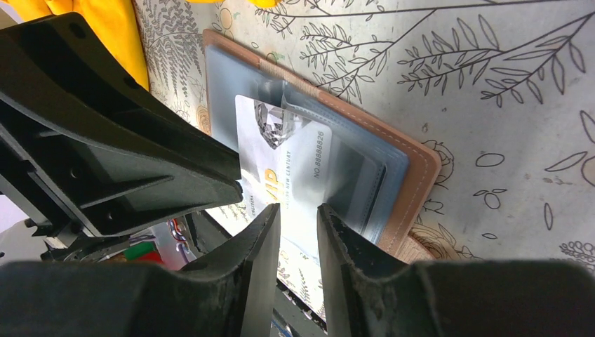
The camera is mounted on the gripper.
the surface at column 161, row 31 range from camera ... 243 millimetres
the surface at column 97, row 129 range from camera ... 135 millimetres
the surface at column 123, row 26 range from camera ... 270 millimetres
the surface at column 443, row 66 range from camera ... 92 millimetres
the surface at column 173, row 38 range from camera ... 229 millimetres
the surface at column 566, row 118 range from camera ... 75 millimetres
